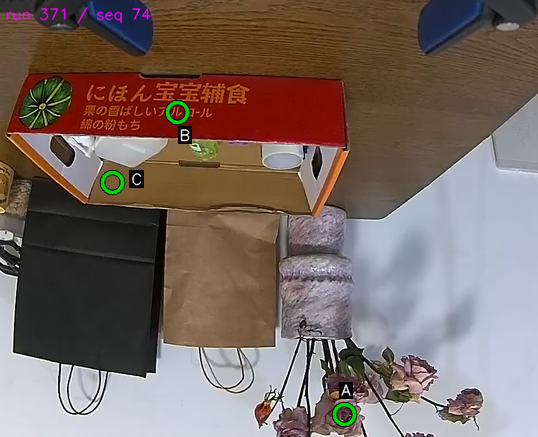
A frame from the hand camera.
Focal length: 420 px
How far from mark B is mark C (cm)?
27.1
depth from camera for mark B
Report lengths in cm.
35.7
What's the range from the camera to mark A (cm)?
57.3
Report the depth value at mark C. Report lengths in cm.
57.9
